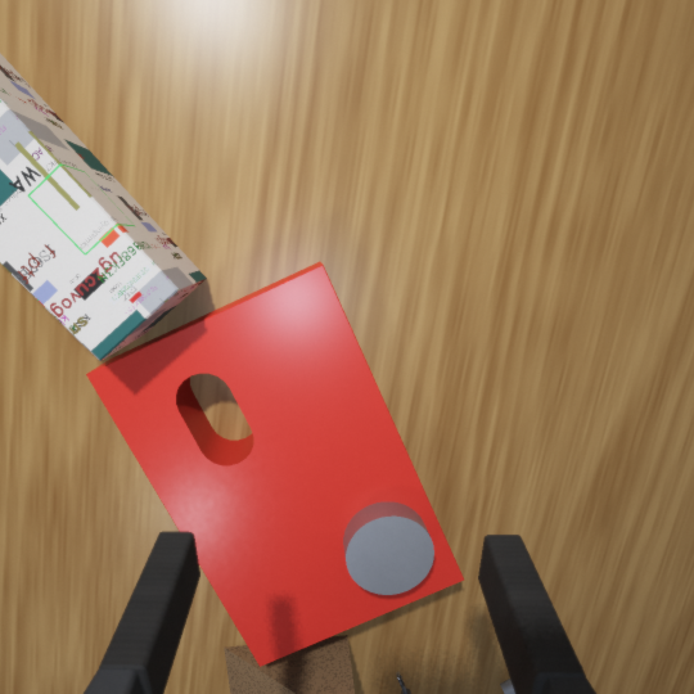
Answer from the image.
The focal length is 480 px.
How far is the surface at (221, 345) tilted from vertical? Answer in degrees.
90

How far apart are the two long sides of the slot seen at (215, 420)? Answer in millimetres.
28

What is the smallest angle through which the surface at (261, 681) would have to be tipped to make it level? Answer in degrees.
39

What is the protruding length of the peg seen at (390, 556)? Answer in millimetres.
14

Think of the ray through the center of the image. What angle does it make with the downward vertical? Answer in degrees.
14

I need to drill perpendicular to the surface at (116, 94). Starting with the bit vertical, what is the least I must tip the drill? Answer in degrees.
0

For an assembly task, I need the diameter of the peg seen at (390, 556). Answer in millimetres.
46

